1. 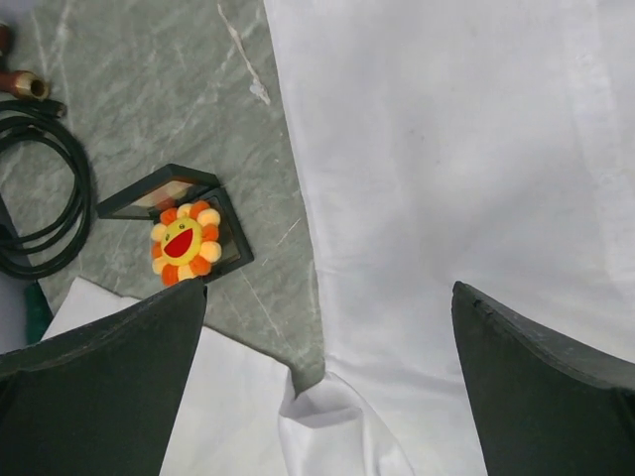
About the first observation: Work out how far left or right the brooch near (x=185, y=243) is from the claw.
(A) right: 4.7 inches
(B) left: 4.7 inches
B
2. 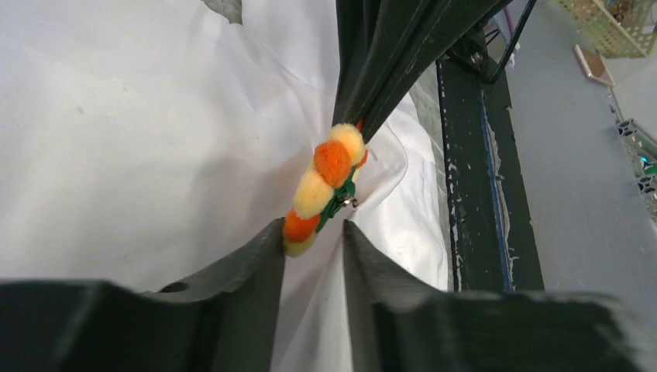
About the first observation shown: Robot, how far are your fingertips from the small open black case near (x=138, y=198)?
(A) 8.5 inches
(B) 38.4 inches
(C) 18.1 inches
A
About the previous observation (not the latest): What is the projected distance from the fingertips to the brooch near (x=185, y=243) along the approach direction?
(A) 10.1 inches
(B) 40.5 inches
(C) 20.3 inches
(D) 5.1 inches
D
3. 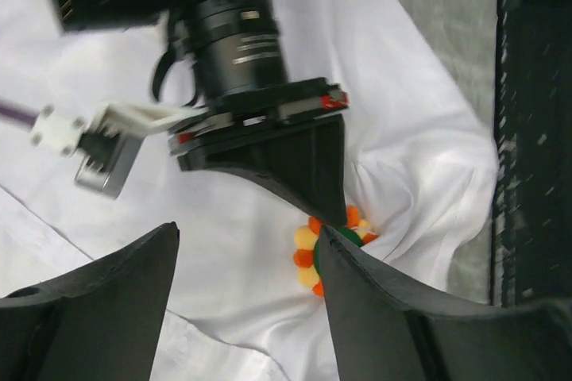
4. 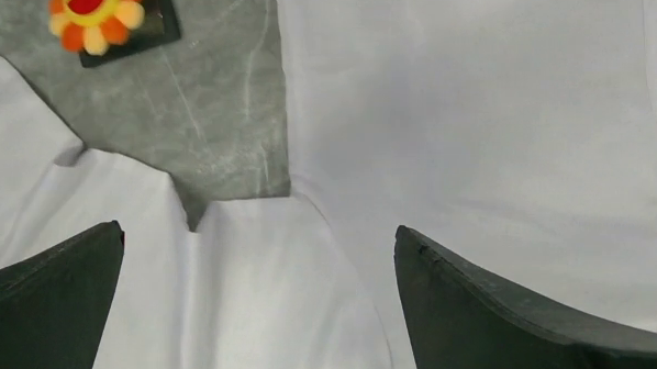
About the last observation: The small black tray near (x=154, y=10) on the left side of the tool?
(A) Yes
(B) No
A
